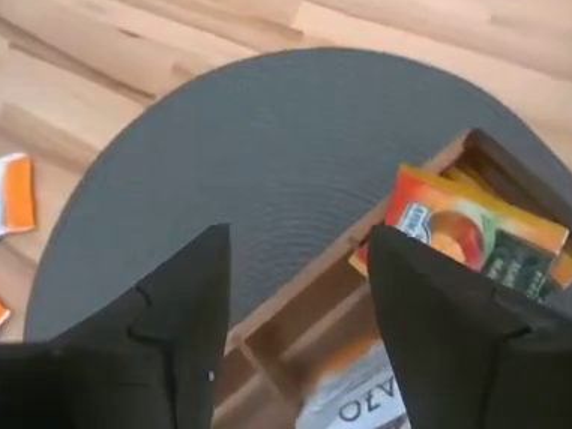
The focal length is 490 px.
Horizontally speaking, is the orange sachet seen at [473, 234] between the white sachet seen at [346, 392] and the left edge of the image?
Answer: no
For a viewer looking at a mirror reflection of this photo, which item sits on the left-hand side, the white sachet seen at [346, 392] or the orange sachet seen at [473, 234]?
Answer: the orange sachet
